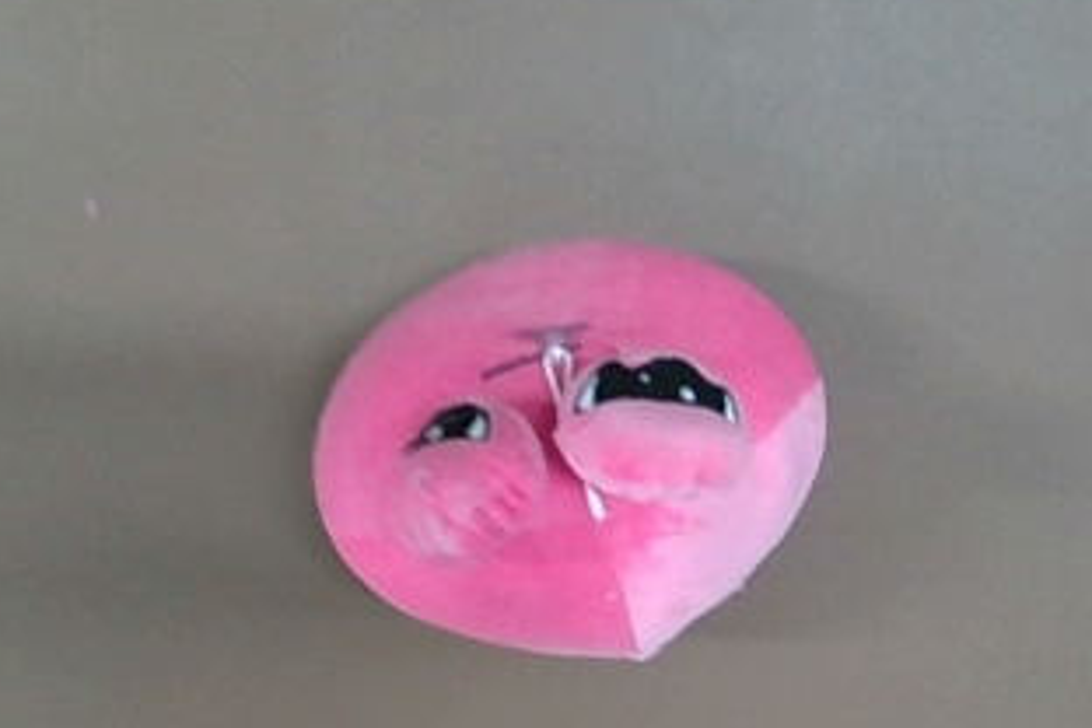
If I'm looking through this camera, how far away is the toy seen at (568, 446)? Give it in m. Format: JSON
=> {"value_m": 0.397}
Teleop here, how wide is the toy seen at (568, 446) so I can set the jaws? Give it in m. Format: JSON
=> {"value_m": 0.170}
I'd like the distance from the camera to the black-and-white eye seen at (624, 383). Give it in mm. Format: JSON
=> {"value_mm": 406}
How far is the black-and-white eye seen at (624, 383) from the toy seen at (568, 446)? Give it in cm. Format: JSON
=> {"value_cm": 2.7}
